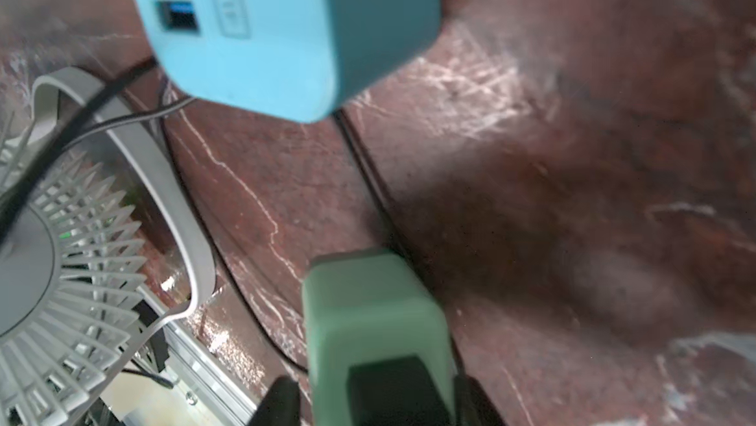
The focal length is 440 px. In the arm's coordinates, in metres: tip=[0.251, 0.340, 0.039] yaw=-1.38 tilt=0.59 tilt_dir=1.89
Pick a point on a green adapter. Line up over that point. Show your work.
Green adapter: pixel (370, 307)
Spot straight below the gripper: (376, 400)
Error right in the image: about -0.005 m
Error up in the image: about 0.022 m
Image right, in the arm's axes = (cos(yaw), sin(yaw)) = (cos(-1.38), sin(-1.38)) = (0.190, -0.982)
Image up, in the arm's axes = (-sin(yaw), cos(yaw)) = (0.982, 0.190)
Move = error right * image right + error up * image up = -0.005 * (0.190, -0.982) + 0.022 * (0.982, 0.190) = (0.021, 0.009) m
Goal = tip + move = (0.251, 0.340) + (0.021, 0.009) = (0.272, 0.349) m
Distance to move = sqrt(0.021^2 + 0.009^2) = 0.023 m
Lined up before the move (within 0.02 m)? 0.023 >= 0.02, so no
